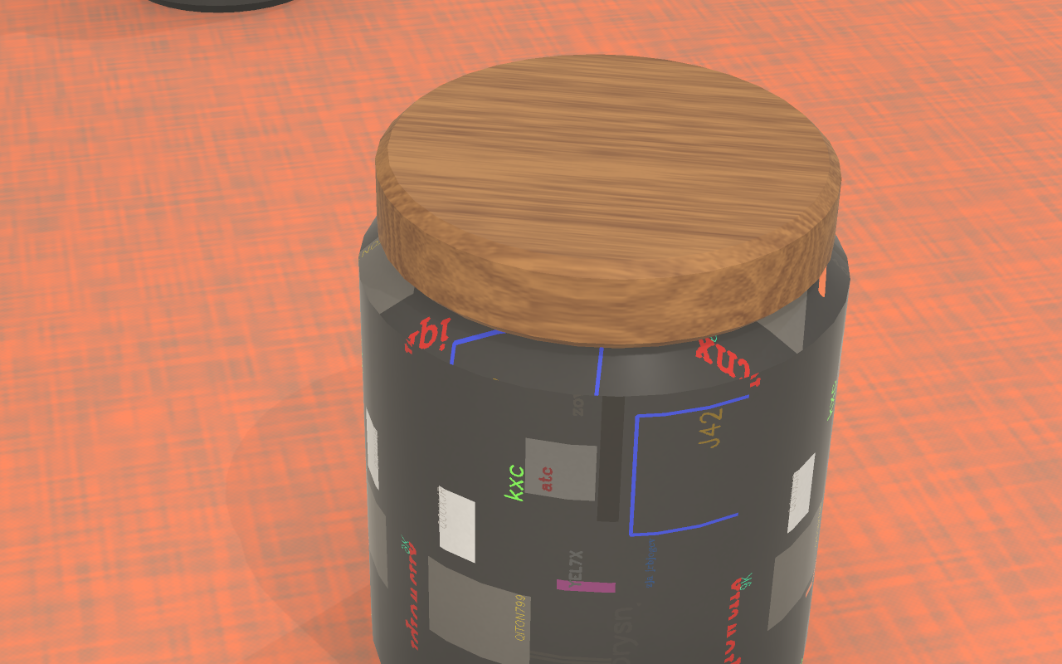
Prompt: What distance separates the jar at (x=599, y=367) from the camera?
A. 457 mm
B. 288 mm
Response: B.

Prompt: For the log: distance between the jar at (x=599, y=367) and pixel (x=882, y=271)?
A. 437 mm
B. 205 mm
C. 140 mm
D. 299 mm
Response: B.

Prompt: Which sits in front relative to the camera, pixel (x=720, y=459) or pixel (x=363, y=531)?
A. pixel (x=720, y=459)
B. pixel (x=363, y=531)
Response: A.

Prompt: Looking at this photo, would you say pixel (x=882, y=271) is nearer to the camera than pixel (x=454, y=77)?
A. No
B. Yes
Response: B.

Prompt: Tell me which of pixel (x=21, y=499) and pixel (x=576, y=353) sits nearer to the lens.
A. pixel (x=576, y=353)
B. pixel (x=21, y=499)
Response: A.

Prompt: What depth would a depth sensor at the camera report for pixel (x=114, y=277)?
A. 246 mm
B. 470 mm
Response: B.

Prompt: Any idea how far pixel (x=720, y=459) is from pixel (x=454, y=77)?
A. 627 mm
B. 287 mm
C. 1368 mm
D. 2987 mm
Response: B.

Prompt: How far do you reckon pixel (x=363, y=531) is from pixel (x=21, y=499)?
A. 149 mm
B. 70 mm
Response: B.

